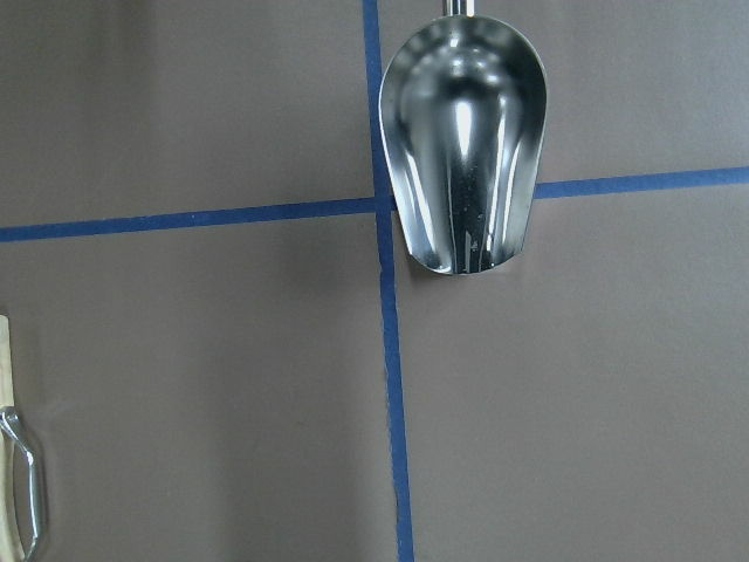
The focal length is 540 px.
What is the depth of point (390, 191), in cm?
35.4
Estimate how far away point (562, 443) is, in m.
0.339
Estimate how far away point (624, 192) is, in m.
0.344
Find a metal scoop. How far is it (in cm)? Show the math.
Pixel: (464, 84)
Opposite edges: (383, 136), (542, 136)
Size in the image = 542 - 383 = 159 px
Actual size ≈ 9.3 cm
Depth = focal length · actual size / size in the image = 540 · 9.3 / 159 = 31.6 cm
